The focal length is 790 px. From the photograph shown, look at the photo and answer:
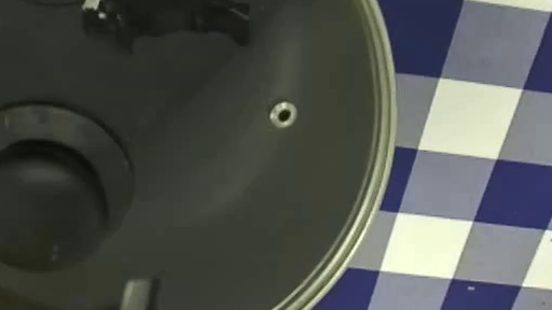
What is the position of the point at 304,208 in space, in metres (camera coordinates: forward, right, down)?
(0.338, 0.012, 0.023)

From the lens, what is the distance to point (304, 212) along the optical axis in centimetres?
33.8

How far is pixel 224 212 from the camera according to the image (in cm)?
36.7

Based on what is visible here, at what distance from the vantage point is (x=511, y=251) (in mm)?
451

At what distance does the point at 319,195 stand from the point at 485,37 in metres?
0.12

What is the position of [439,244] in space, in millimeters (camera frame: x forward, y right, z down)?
(445, 91, 51)

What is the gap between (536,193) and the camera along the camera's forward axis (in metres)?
0.43

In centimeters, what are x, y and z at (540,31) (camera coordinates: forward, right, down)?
(39.1, 12.5, -5.8)

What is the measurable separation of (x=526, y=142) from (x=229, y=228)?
0.17 m

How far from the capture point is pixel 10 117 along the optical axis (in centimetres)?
24.1

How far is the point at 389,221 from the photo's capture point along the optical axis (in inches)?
17.18

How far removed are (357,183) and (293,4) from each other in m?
0.08

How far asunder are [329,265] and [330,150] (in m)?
0.05

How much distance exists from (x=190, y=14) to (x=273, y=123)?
59mm

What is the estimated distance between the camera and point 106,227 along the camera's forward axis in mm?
244

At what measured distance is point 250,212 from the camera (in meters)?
0.36

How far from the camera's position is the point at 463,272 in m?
0.46

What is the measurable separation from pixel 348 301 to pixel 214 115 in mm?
159
